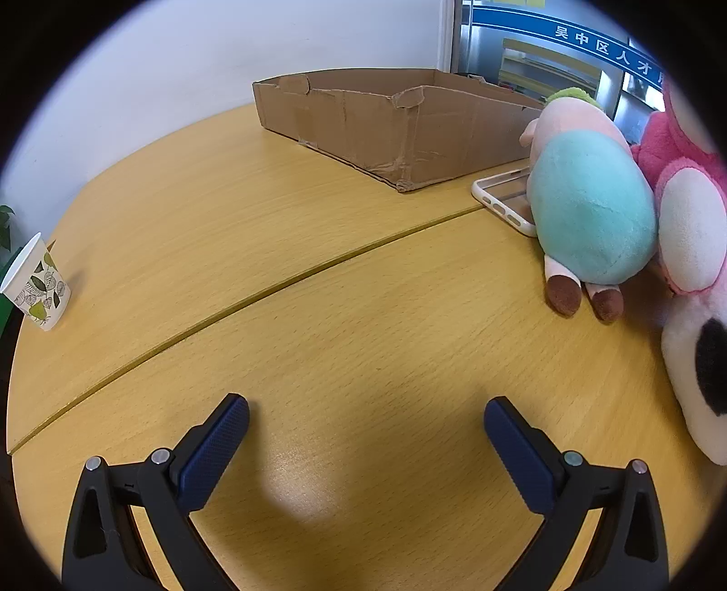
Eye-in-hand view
relative depth pixel [137, 255] wrt pixel [348, 467]: 8 centimetres
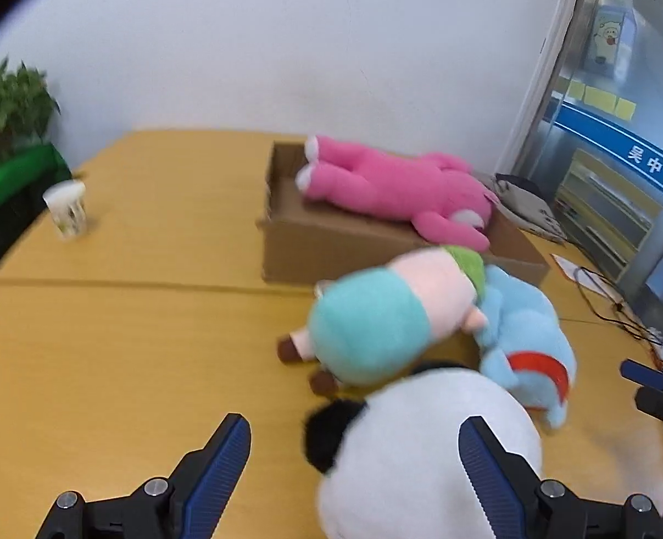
relative depth pixel [607, 149] wrt pixel [330, 531]: 61 centimetres
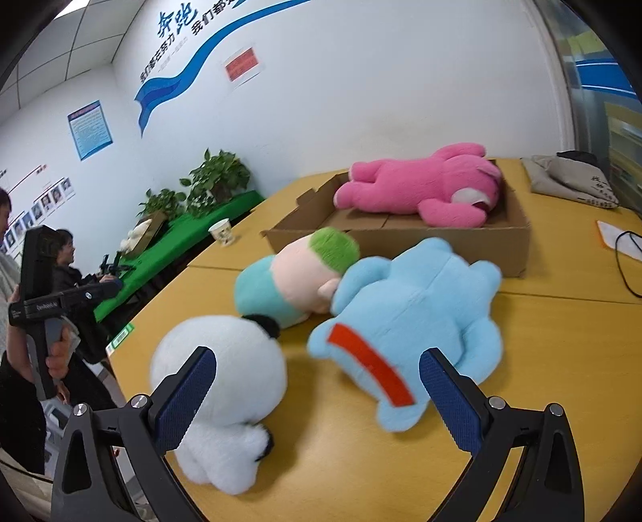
relative depth pixel [321, 374] wrt pixel [298, 416]: 4 centimetres
